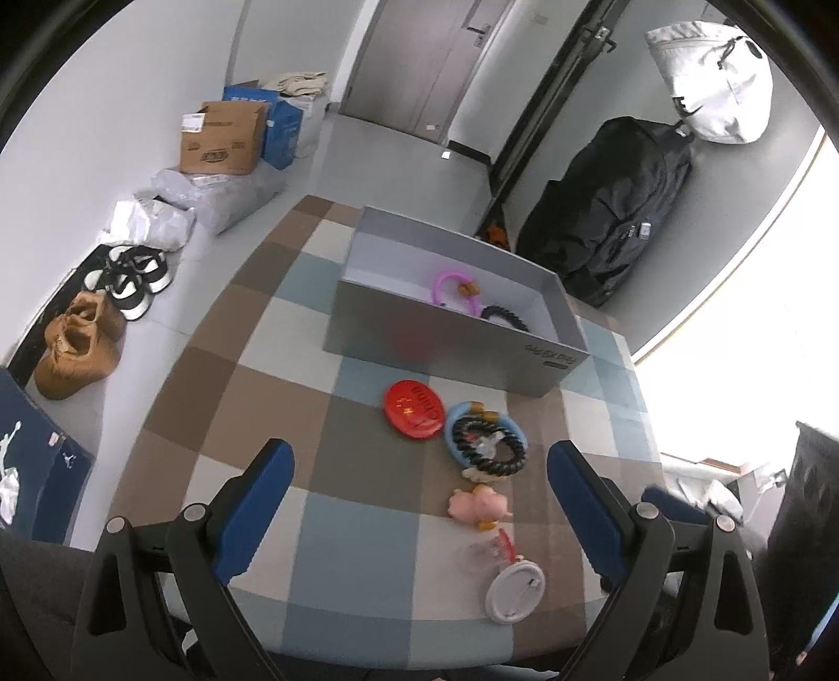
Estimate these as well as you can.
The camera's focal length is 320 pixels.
Query: If the robot picked up the black backpack at 592,221 and set it down at the pink pig charm at 482,507, would the object move farther from the camera or closer to the camera?
Result: Closer
Query: Horizontal position check: is the red disc at 415,410 right or left of the black backpack at 592,221 in the image?
Result: Left
Query: Within the camera frame, is the pink pig charm at 482,507 situated up or down from the black backpack at 592,221?
Result: Down
Query: Answer farther or closer: relative to the camera, which way must the red disc at 415,410 move to reach the black backpack at 592,221?
Result: Farther
